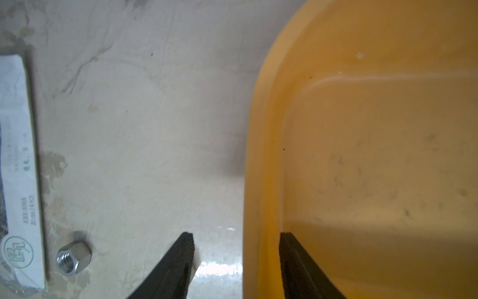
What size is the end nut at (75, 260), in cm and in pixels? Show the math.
Real size ~ 2.6 cm
Edges: (65, 246), (82, 270)
Size in pixels = sqrt((82 - 65)**2 + (270 - 246)**2) = 29 px
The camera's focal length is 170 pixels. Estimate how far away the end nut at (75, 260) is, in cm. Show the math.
Depth = focal length * real size / size in pixels = 170 * 2.6 / 29 = 15.2 cm
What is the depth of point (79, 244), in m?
0.16
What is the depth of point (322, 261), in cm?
11.5
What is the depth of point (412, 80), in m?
0.11
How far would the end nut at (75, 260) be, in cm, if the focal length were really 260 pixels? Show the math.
Depth = focal length * real size / size in pixels = 260 * 2.6 / 29 = 23.3 cm
